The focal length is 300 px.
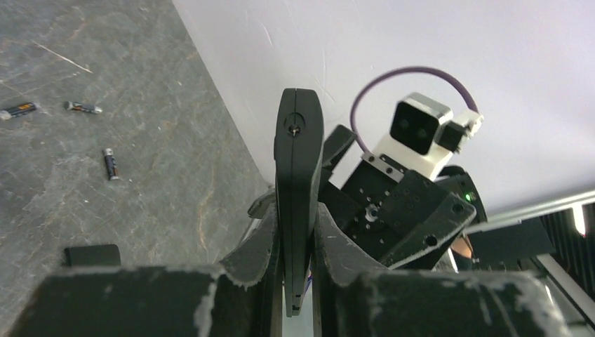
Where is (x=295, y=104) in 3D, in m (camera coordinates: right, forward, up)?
(-0.002, 0.090, 0.019)

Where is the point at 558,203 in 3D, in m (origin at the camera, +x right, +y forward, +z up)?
(0.649, 0.760, -0.086)

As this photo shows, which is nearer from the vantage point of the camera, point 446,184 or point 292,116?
point 292,116

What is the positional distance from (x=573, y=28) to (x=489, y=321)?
2.832ft

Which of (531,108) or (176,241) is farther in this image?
(531,108)

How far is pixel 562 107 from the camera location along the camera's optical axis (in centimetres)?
68.8

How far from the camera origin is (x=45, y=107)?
33.9 centimetres

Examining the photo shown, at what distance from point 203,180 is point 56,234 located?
27.5cm

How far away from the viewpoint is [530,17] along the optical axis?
0.629 meters

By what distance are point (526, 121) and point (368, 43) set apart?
1.372 feet

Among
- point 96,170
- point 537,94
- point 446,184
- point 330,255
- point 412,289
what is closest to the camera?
point 412,289

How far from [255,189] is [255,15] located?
41.7cm

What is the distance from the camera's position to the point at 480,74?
686 millimetres

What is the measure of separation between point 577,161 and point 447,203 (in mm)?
760

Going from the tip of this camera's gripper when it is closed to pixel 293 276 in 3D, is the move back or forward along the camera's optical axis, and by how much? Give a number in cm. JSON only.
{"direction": "back", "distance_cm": 3.4}

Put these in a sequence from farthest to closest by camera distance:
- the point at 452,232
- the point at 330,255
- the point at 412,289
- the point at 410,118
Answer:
the point at 410,118 → the point at 452,232 → the point at 330,255 → the point at 412,289

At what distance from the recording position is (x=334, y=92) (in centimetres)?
75.0

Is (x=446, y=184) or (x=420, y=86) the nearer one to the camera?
(x=446, y=184)

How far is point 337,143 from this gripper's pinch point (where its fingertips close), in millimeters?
135

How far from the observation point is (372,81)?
2.376ft

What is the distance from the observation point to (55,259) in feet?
0.978

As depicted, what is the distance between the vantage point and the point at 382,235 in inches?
10.08

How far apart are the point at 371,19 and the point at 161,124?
1.639 ft

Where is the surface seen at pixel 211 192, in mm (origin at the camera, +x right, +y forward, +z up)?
(-174, 582, -45)

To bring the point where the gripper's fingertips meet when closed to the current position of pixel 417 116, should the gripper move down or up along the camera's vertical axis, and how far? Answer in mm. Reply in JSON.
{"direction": "up", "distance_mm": 63}

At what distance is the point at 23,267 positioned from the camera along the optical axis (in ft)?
0.895

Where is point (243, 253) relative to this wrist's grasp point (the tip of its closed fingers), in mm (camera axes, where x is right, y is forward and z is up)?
(-15, -64, -5)
